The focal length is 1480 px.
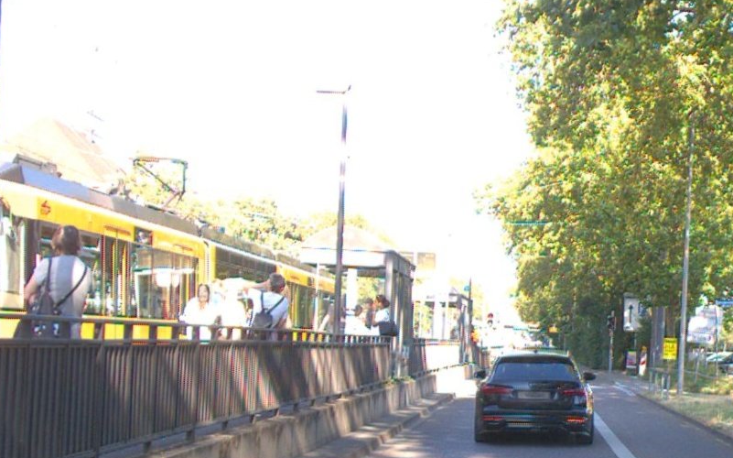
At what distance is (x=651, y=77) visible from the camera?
130 ft

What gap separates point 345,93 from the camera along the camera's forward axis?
23.4 metres

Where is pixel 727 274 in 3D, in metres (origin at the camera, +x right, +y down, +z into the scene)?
(14.87, 1.71, 60.07)

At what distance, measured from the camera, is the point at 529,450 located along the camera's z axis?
20.8 m

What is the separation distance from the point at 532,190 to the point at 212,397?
214ft

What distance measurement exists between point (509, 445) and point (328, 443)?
3354 mm

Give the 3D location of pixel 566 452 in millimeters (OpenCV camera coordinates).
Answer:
(2768, 2963, 20294)

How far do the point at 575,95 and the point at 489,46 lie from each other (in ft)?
9.38

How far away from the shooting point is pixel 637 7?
20.0 metres

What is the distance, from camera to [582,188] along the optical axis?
77736 millimetres

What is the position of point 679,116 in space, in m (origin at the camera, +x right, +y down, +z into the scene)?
(8.29, -2.88, 38.97)

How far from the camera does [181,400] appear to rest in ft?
40.1

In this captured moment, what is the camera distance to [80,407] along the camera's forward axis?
9.53m

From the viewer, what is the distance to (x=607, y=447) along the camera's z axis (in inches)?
857

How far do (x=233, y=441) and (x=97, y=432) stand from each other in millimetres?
3834

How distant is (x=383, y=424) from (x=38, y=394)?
1597 cm

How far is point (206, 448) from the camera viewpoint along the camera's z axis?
1255 cm
